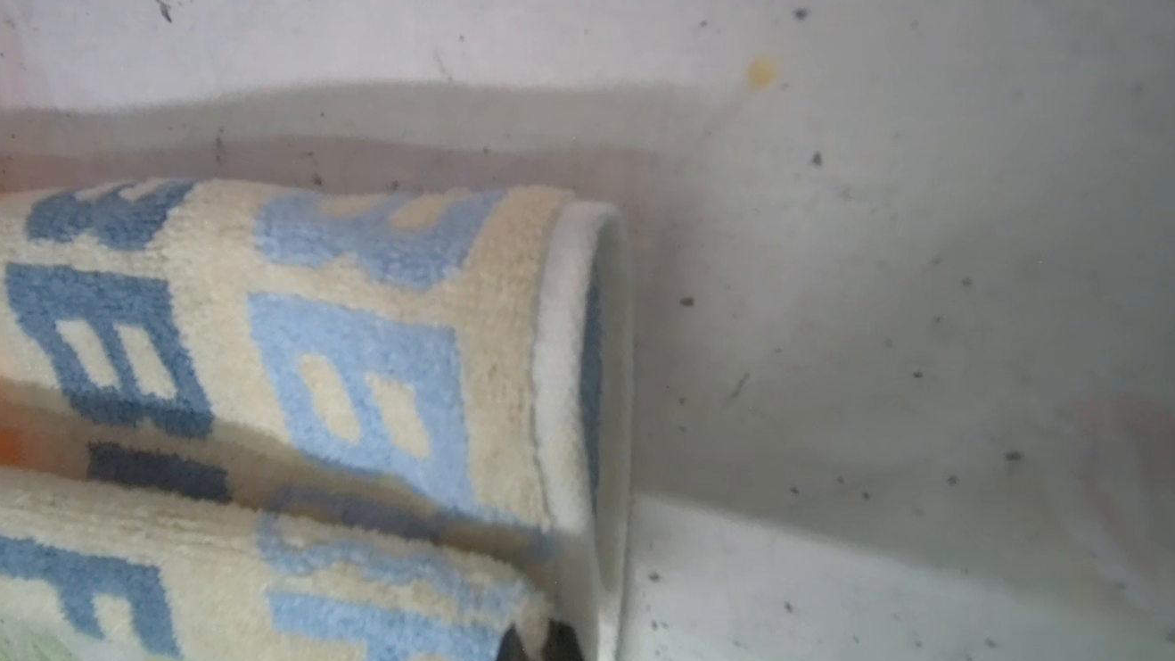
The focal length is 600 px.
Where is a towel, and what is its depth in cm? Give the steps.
Position in the image: (237, 425)
Endpoints: (157, 652), (168, 179)
Apparent size = √((168 - 157)² + (652 - 179)²) = 473 px
Physical size ≈ 8.5 cm
Depth = focal length · physical size / apparent size = 600 · 8.5 / 473 = 10.8 cm
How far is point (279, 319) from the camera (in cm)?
10.3
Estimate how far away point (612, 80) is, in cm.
10.2
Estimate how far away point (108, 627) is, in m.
0.118
